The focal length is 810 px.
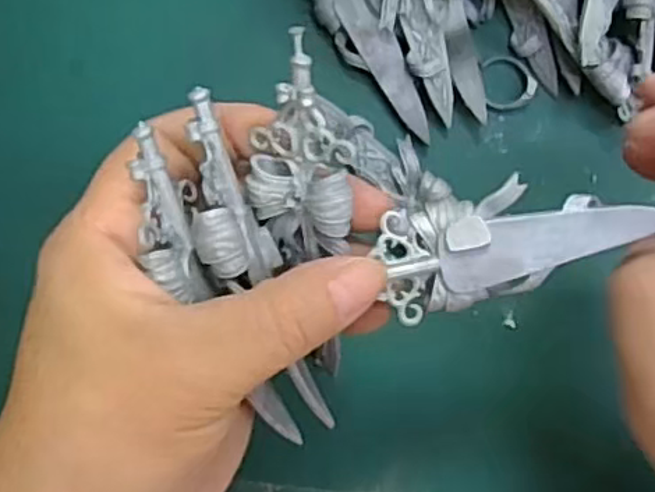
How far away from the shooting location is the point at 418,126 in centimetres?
31.9

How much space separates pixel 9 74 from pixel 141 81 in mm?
48

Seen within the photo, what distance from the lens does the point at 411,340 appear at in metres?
0.320

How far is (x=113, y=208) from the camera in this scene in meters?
0.210

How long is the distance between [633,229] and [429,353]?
0.126 metres

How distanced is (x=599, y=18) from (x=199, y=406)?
22.4 cm

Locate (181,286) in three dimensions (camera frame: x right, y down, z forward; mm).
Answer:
(-36, 10, 208)

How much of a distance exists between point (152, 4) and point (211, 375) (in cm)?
18.8

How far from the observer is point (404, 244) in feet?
0.712

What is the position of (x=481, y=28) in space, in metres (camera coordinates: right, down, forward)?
(0.065, -0.092, 0.333)

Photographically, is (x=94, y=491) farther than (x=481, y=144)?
No

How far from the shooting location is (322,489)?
1.025 ft

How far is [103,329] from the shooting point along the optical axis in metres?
0.194

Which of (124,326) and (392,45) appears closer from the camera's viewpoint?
(124,326)

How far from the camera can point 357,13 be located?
31.6 centimetres

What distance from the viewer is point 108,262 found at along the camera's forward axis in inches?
8.01

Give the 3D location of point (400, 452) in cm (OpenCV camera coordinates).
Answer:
(2.9, 8.1, 31.6)

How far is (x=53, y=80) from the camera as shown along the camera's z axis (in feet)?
1.048

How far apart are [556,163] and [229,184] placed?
16.9 cm

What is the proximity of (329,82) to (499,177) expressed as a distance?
80 millimetres
